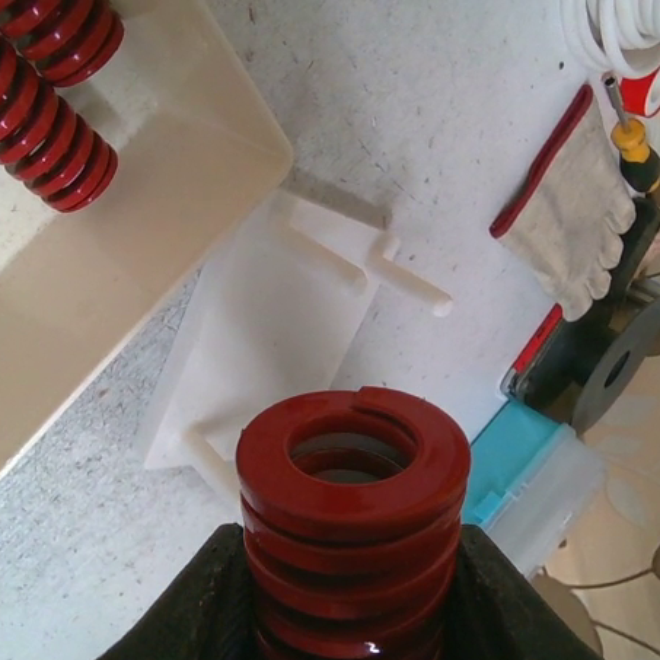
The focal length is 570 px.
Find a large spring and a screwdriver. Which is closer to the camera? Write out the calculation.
Large spring: pixel (334, 615), depth ≈ 7.2 cm
Screwdriver: pixel (641, 168), depth ≈ 53.1 cm
Comparison: 7.2 < 53.1
Answer: large spring
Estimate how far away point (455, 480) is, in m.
0.074
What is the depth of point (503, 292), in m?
0.521
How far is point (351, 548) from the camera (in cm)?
6.9
